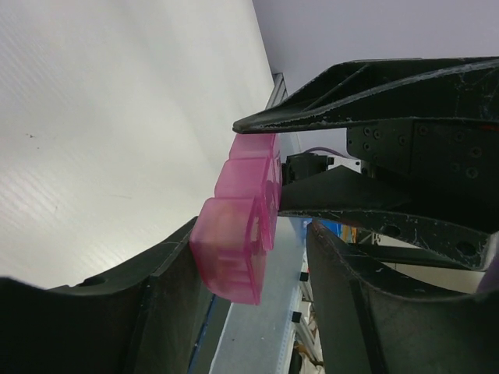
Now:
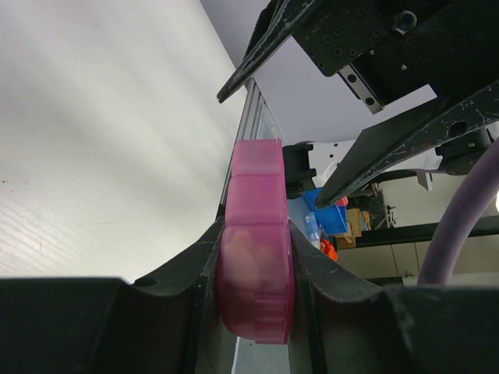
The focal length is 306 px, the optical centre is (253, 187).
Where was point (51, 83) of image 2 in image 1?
[93, 41]
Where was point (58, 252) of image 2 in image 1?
[71, 219]
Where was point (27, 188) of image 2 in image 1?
[53, 148]
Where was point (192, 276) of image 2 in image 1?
on the gripper
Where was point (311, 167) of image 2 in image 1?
hidden
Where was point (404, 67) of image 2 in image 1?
moved
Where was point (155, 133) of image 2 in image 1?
[183, 112]
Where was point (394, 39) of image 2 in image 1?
moved
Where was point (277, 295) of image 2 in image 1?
moved
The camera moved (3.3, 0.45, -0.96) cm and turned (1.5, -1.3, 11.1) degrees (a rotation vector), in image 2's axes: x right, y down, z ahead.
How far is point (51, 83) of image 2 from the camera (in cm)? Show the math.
In image 1: (93, 41)
Lens distortion: small
Corrected for the turn = (93, 41) rotated by (-1.5, 1.3, -11.1) degrees = (80, 84)
Shift in x = 80 − 51 = 29 px
Pixels from centre = 80 − 253 = -173 px
Depth = (focal length × move right − pixels from centre × move ahead) ÷ shift = (306 × 3.3 − (-173) × (-0.96)) ÷ 29 = (1009.8 − 166.08) ÷ 29 = 843.72 ÷ 29 = 29.1 cm
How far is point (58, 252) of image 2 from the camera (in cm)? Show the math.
In image 1: (71, 219)
Lens distortion: small
Corrected for the turn = (71, 219) rotated by (-1.5, 1.3, -11.1) degrees = (90, 260)
Shift in x = 90 − 58 = 32 px
Pixels from centre = 90 − 253 = -163 px
Depth = (focal length × move right − pixels from centre × move ahead) ÷ shift = (306 × 3.3 − (-163) × (-0.96)) ÷ 32 = (1009.8 − 156.48) ÷ 32 = 853.32 ÷ 32 = 26.7 cm
